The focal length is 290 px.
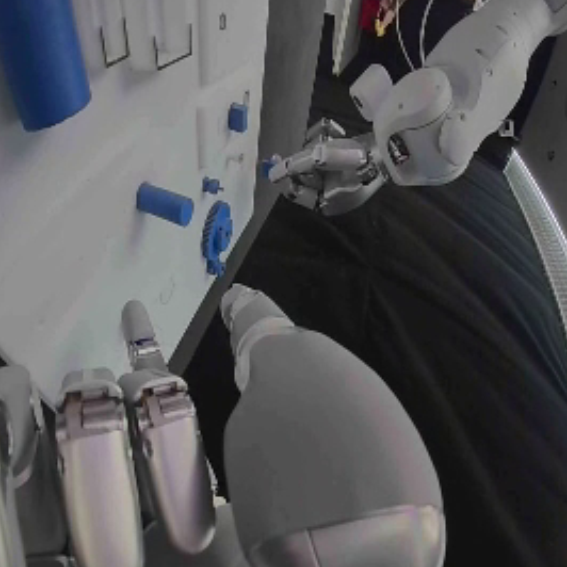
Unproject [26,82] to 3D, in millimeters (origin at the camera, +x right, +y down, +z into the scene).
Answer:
(-94, -69, 73)

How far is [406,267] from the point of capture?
1.07 m

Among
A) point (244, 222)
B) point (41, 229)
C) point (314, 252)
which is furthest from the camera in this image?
point (314, 252)

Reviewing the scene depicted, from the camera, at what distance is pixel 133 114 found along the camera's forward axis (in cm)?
15.7

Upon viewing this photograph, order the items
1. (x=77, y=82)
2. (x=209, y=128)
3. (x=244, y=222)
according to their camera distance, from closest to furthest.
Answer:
(x=77, y=82) < (x=209, y=128) < (x=244, y=222)

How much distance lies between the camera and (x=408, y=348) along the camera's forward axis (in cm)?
86.5

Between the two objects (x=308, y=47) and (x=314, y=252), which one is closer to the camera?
(x=308, y=47)

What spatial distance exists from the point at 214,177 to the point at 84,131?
0.615ft

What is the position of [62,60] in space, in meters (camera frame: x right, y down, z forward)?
(-0.080, -0.075, 0.079)

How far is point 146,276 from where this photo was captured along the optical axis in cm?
21.1

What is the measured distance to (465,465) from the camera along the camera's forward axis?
26.94 inches

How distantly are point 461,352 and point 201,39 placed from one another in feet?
3.40

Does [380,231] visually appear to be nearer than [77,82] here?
No

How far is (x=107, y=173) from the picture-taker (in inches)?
5.75

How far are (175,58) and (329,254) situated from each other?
0.89 meters

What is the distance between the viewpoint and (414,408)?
759 millimetres

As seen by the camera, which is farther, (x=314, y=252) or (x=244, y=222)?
(x=314, y=252)

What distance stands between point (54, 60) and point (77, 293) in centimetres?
10.5

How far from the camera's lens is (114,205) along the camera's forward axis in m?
0.16

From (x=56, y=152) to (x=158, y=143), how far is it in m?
0.09

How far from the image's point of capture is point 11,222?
91 millimetres

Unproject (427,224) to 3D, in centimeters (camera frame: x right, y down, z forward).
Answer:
(69.0, -23.7, 130.6)

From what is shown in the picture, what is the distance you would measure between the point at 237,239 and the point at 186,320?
0.18m
